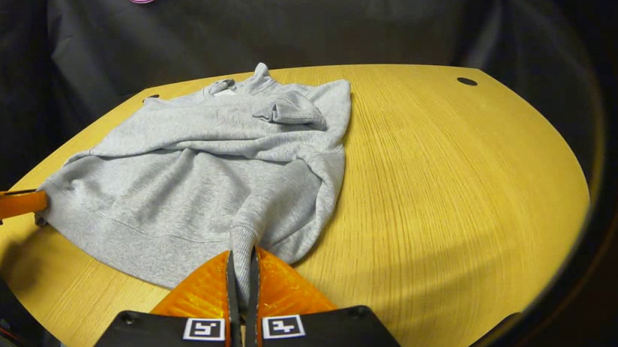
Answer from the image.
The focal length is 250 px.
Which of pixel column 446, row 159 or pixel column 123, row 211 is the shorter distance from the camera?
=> pixel column 123, row 211
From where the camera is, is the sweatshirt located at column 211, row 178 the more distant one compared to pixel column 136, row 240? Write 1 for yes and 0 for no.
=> 1
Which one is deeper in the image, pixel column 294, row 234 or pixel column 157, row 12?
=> pixel column 157, row 12
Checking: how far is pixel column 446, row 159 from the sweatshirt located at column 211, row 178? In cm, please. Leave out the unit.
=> 29.4
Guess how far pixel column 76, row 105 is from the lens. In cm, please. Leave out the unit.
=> 60.9
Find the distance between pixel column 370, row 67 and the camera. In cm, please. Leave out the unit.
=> 60.5
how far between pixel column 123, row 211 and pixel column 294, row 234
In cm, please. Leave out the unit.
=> 18.2
